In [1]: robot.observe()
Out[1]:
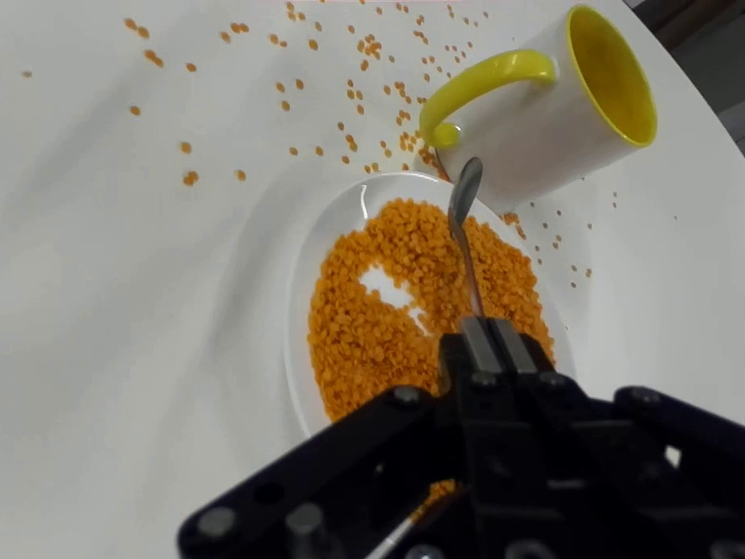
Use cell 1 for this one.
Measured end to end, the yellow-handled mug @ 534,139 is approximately 12.4 centimetres.
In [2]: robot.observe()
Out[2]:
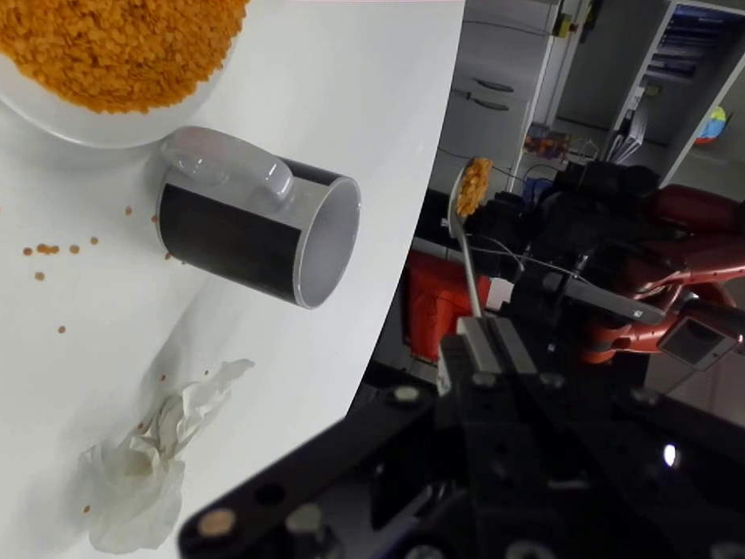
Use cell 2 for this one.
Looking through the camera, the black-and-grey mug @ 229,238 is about 31.8 centimetres away.
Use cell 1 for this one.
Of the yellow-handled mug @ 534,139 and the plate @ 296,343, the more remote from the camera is the yellow-handled mug.
